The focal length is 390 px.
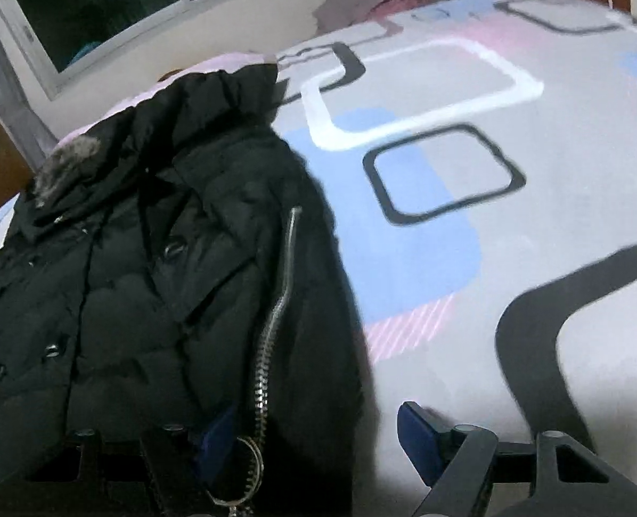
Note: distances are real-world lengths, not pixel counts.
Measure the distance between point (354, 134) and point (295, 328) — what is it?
25.1 cm

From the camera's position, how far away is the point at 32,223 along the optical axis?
0.376 meters

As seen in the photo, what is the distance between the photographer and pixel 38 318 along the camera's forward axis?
0.869 feet

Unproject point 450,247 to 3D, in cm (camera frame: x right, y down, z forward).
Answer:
(8.2, -0.8, 23.7)

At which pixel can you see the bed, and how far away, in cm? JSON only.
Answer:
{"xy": [558, 212], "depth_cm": 22.8}

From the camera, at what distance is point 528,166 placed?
0.268m

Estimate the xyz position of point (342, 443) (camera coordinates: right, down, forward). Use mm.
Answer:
(10, 76, 151)

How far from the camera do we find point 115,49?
5.543 feet

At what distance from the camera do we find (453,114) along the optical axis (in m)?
0.354

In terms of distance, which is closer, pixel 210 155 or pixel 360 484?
pixel 360 484

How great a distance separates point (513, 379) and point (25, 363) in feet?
1.070

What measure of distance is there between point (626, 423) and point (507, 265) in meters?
0.113

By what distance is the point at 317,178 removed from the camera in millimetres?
341

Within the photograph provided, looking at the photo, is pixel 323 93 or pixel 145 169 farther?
pixel 323 93

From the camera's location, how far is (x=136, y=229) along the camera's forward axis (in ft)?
1.005

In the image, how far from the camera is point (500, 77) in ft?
1.290

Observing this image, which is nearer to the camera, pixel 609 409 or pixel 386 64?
pixel 609 409

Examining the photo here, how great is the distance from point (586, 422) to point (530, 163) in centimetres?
20.3
